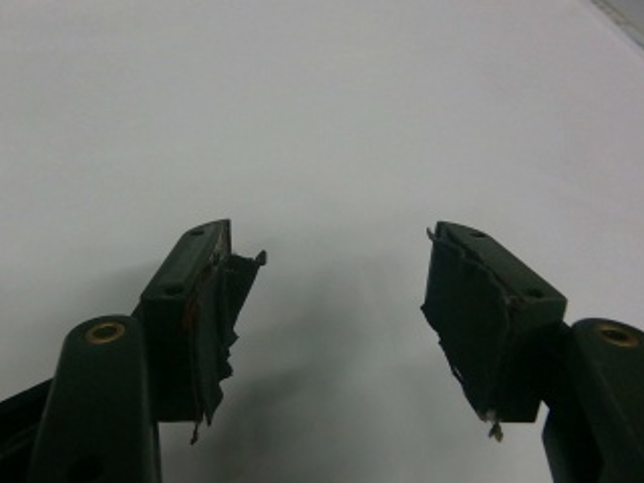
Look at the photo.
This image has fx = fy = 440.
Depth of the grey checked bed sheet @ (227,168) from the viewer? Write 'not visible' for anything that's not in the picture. not visible
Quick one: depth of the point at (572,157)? Approximately 19.0 centimetres.
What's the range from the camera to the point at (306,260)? 13.7 centimetres or so.
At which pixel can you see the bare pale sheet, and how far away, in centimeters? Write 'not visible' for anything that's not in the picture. (168,121), 15.6 centimetres
